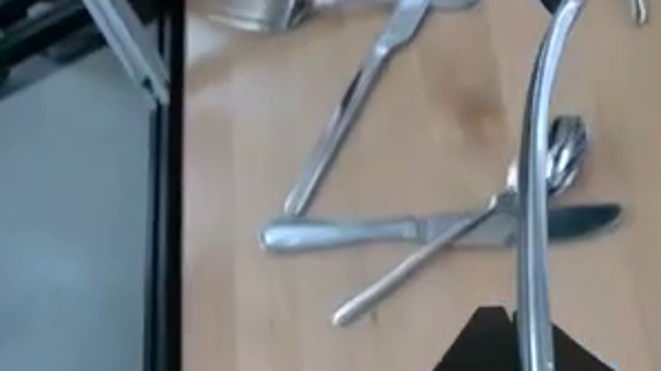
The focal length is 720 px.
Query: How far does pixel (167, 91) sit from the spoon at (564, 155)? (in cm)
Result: 31.1 centimetres
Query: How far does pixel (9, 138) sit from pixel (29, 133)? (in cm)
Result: 9.7 centimetres
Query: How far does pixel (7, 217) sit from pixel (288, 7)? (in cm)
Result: 192.5 centimetres
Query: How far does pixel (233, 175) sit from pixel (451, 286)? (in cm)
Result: 18.2 centimetres
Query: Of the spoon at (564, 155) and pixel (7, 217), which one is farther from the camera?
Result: pixel (7, 217)
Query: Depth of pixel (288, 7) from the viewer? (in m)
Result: 0.494 metres
